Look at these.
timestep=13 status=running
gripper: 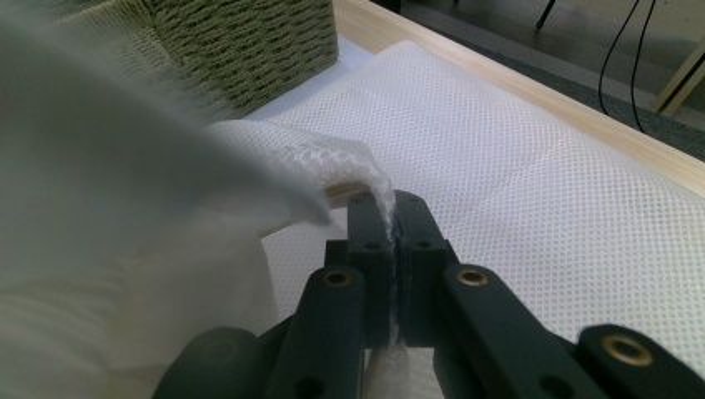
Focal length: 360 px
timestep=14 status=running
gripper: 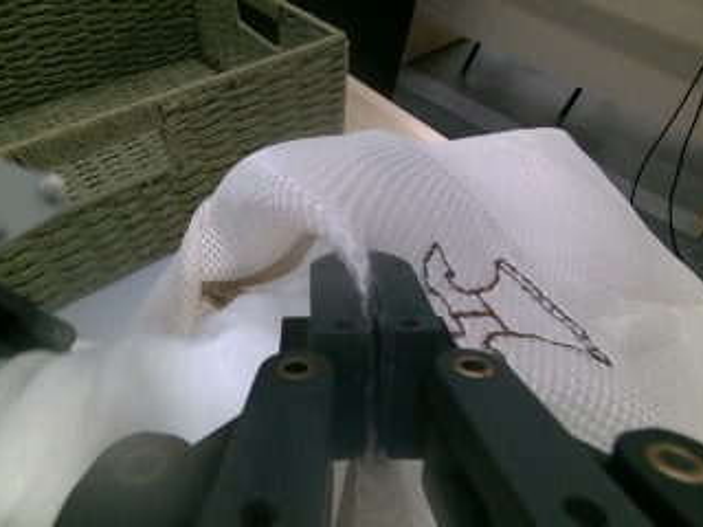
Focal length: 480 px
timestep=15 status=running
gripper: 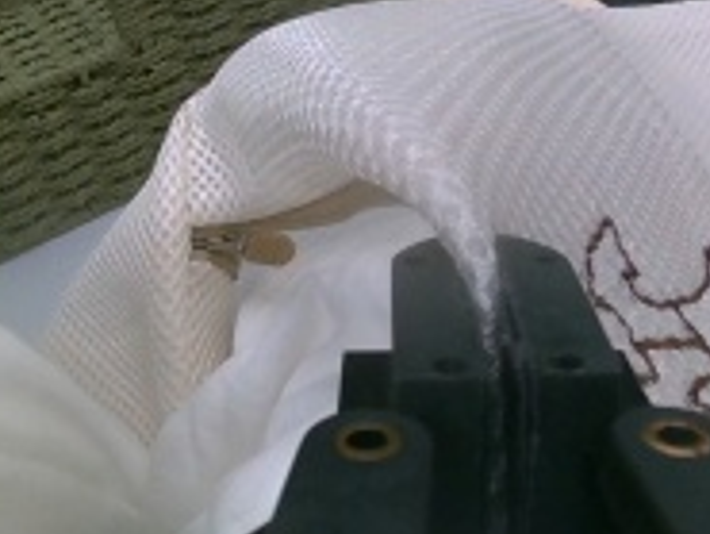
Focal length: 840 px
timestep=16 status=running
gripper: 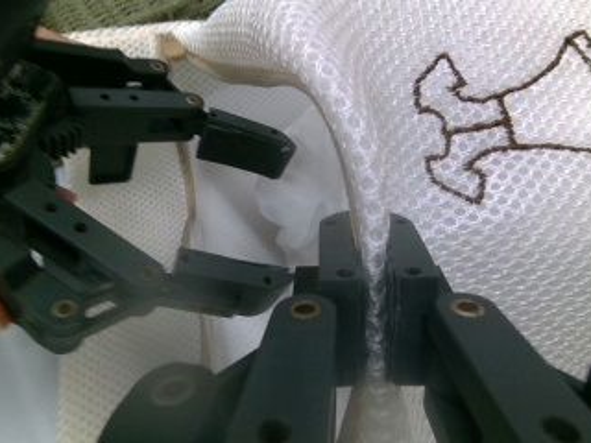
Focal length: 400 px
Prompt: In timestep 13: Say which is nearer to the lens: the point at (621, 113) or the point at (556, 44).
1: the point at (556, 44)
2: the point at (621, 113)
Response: 2

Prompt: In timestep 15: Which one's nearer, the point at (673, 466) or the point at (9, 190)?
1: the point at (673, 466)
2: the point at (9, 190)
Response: 1

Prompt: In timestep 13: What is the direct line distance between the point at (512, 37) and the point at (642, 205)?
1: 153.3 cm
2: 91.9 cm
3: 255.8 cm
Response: 1

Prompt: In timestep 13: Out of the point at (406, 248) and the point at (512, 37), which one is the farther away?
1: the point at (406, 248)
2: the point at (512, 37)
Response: 2

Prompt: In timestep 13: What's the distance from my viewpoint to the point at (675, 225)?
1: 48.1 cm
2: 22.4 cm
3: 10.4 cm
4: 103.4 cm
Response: 2

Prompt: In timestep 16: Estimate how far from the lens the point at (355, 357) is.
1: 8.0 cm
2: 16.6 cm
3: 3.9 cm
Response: 1

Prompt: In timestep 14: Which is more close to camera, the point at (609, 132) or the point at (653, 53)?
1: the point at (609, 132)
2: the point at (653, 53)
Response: 2

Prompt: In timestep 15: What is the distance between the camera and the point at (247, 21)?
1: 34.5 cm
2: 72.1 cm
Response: 1

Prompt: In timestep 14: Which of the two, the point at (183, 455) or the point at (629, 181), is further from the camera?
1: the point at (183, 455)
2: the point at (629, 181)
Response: 2

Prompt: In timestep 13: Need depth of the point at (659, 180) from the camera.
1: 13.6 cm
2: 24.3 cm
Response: 2

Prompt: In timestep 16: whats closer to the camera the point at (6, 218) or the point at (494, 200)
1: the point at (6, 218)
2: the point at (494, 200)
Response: 1

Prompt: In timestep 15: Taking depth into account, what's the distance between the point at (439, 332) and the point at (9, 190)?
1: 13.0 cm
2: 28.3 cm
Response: 2

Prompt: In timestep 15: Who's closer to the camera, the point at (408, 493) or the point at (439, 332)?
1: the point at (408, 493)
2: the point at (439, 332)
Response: 1

